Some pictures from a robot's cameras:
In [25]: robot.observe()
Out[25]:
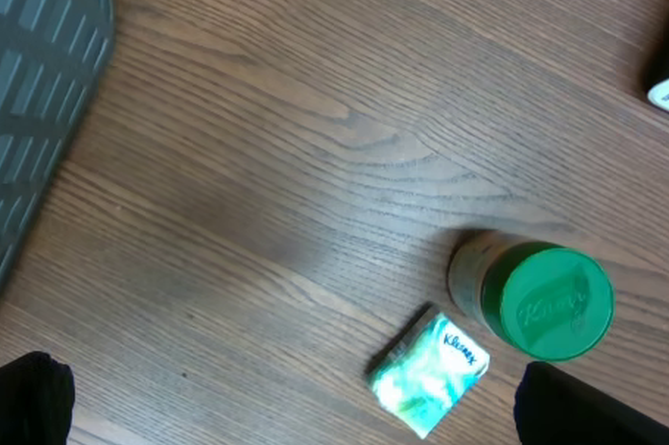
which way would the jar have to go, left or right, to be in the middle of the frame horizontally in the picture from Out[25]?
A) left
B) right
A
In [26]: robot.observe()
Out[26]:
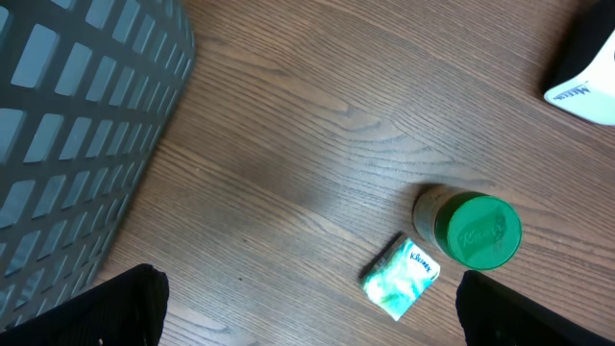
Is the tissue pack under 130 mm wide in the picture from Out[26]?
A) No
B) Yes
B
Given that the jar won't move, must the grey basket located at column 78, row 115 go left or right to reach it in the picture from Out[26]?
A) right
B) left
A
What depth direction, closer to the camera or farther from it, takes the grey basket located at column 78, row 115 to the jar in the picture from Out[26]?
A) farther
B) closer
A
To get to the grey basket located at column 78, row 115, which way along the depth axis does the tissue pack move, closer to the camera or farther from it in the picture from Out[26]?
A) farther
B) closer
B
